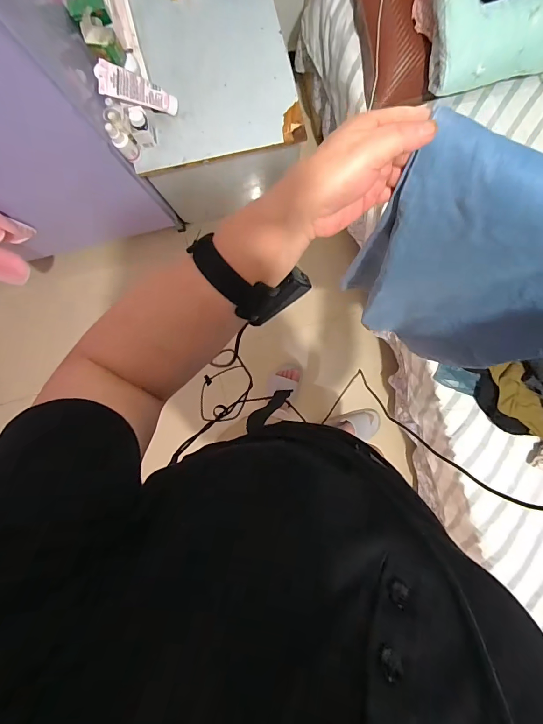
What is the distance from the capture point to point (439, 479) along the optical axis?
1062 mm

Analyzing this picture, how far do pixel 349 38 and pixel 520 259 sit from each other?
2.944ft

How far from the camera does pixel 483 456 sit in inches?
35.47

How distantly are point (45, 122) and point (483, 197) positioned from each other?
92.8 cm

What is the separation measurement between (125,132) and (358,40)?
0.617m

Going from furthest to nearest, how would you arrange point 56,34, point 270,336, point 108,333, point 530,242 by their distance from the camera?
point 270,336 → point 56,34 → point 108,333 → point 530,242

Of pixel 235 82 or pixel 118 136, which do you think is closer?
pixel 118 136

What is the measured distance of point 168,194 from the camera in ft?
3.604

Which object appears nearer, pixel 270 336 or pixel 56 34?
pixel 56 34

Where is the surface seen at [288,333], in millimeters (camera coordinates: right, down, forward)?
(70, -138, 1430)

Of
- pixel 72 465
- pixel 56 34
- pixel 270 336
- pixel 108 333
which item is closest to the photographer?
pixel 108 333

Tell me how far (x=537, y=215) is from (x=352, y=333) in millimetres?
1181

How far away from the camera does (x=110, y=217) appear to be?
1128 mm

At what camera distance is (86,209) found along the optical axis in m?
1.053

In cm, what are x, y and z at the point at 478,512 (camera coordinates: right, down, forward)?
(50.7, 34.8, 91.8)

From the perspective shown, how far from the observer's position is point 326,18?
31.44 inches

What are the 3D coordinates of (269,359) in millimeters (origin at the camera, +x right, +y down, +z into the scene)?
(-4, -37, 1424)

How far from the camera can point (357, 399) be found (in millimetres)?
1350

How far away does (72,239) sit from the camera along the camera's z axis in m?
1.106

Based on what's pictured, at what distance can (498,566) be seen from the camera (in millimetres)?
933

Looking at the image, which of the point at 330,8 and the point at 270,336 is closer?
the point at 330,8

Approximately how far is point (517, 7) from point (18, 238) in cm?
126.6

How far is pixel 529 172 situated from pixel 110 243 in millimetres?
1281
